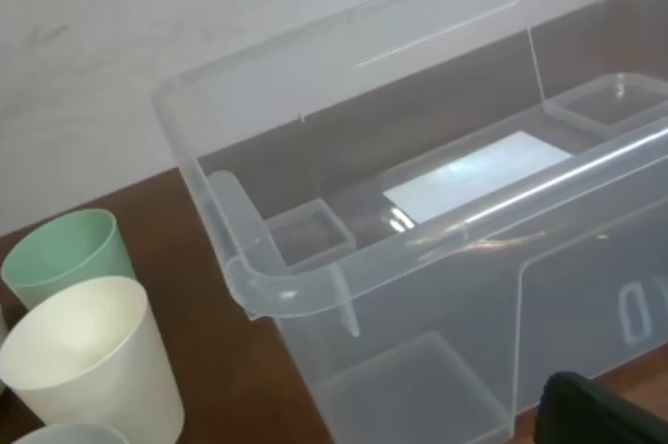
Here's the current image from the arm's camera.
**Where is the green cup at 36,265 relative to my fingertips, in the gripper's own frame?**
It's 5.7 in to the left, 5.6 in down and 10.3 in forward.

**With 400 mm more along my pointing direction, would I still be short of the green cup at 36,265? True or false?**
False.

